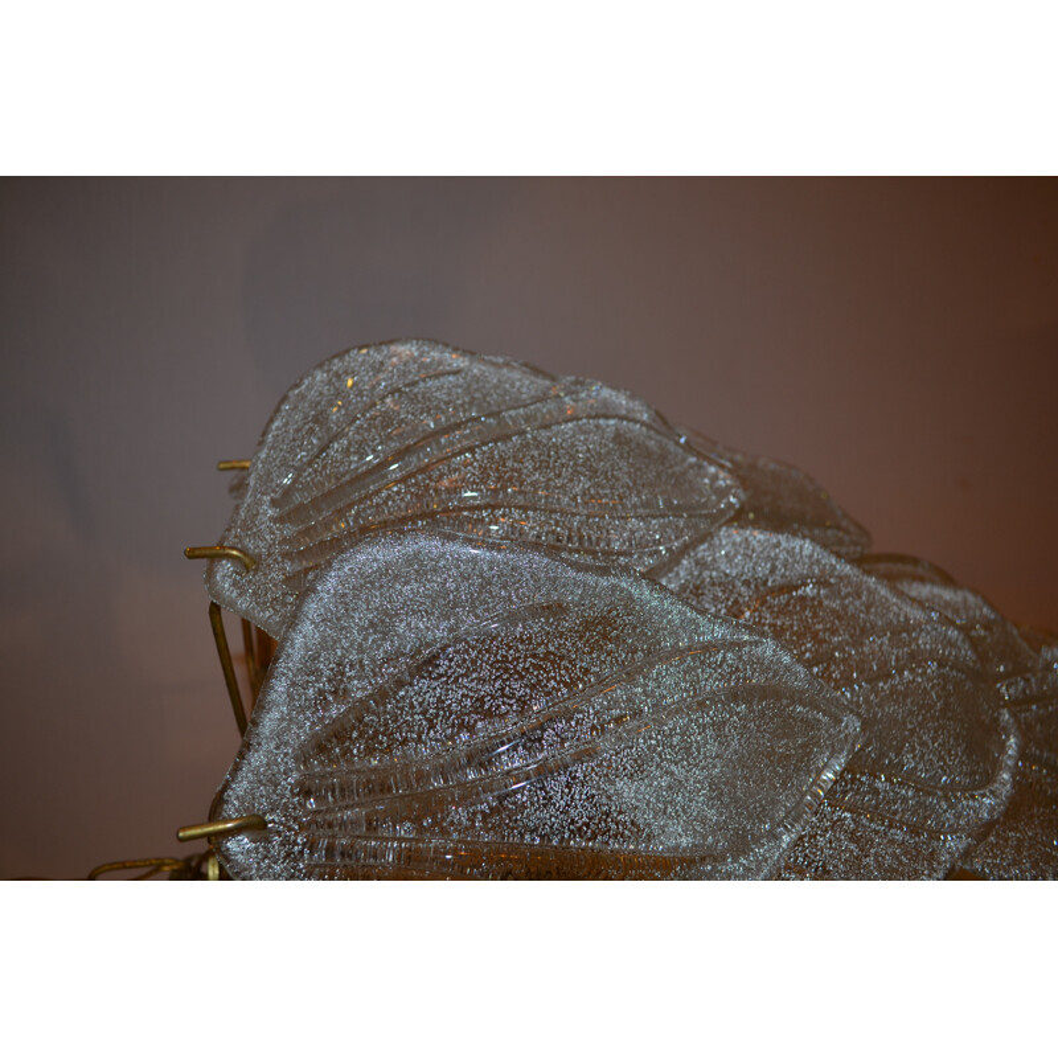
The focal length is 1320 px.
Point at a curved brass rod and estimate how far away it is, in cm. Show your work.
Pixel: (226, 665)
Edges: (212, 603), (244, 734)
Size in the image = √((244 − 212)² + (734 − 603)²) = 135 px
Real size ≈ 4.5 cm
Depth = focal length × real size / size in the image = 1320 × 4.5 / 135 = 44.0 cm
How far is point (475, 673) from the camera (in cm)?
38.2
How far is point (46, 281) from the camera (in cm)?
57.9
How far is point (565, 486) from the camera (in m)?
0.43
